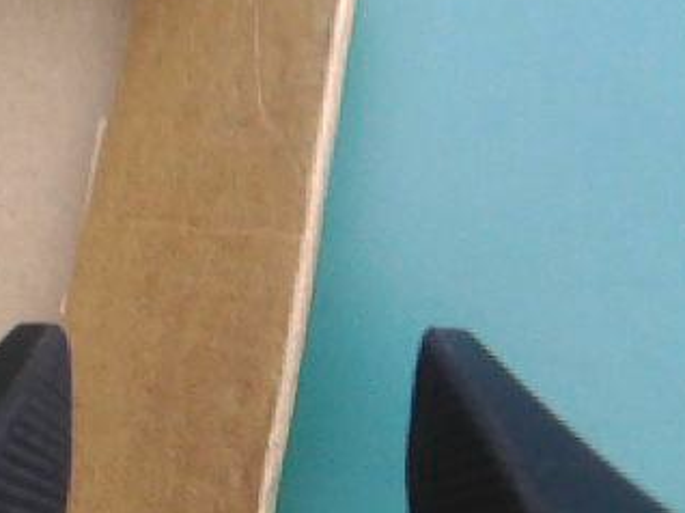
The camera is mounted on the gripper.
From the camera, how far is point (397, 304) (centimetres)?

33.1

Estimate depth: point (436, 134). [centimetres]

33.3

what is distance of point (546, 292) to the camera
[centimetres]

33.1

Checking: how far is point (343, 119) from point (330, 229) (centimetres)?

3.5

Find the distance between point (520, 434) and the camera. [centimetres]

9.9

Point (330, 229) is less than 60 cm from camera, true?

yep

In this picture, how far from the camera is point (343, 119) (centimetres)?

33.3

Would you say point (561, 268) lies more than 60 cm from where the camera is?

nope

